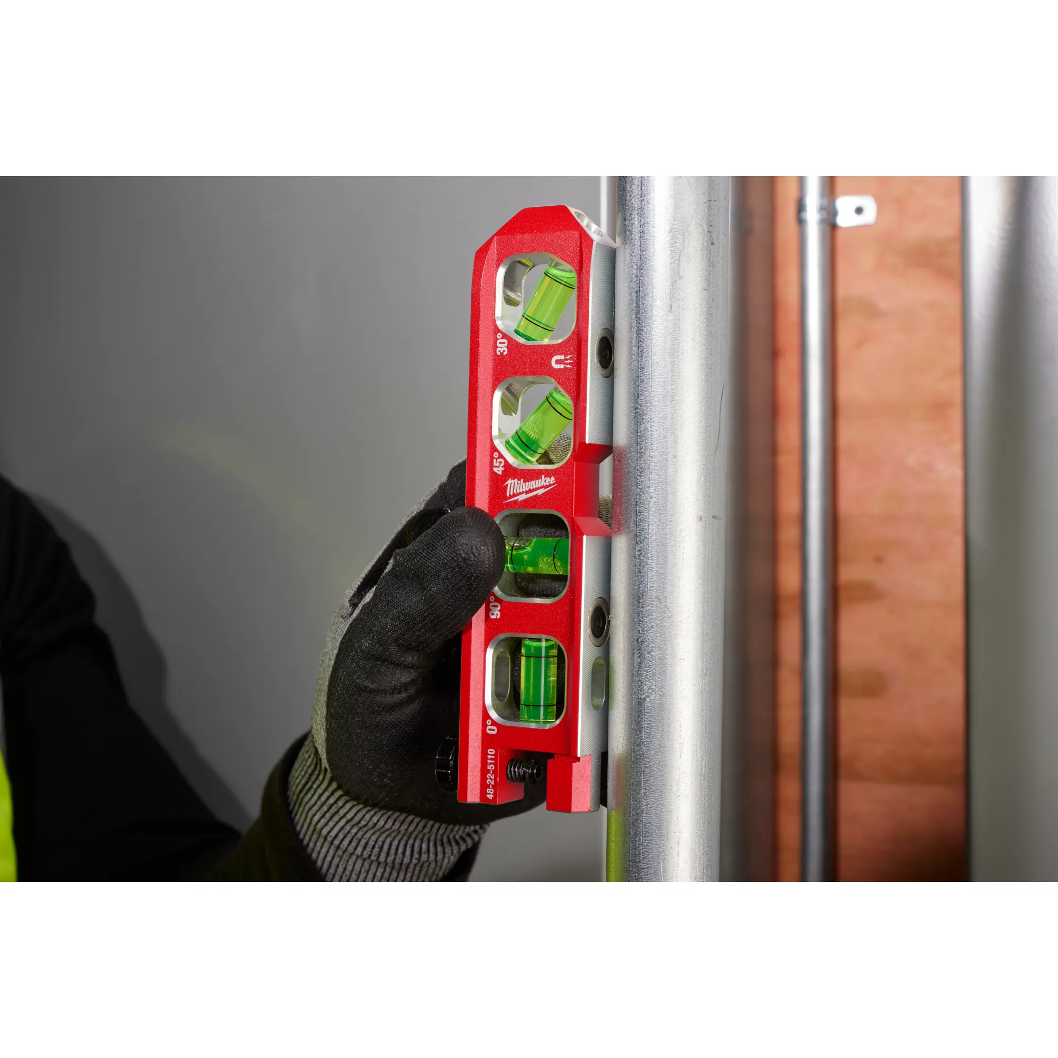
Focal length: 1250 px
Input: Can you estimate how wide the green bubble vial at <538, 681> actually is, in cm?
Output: 1.0 centimetres
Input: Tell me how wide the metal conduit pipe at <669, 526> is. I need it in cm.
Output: 2.8 centimetres
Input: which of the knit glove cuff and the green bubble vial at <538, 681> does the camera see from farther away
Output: the knit glove cuff
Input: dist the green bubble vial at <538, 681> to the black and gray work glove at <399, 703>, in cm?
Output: 7.3 centimetres
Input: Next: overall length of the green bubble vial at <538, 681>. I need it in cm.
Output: 2.2 centimetres
